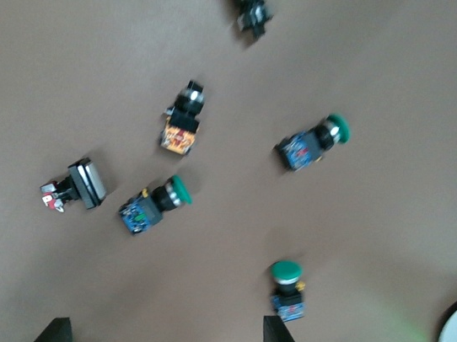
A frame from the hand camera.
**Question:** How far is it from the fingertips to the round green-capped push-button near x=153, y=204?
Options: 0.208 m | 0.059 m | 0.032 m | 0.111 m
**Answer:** 0.208 m

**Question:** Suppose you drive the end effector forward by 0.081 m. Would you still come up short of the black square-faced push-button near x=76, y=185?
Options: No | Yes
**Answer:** Yes

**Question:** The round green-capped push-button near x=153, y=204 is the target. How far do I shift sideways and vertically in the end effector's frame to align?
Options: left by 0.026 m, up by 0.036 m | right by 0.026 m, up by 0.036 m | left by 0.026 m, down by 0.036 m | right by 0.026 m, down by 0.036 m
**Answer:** left by 0.026 m, up by 0.036 m

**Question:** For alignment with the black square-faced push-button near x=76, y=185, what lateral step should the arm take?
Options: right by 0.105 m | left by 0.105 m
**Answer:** left by 0.105 m

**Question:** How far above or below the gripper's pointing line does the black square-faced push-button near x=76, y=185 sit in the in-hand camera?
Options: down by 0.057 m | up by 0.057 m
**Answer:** up by 0.057 m

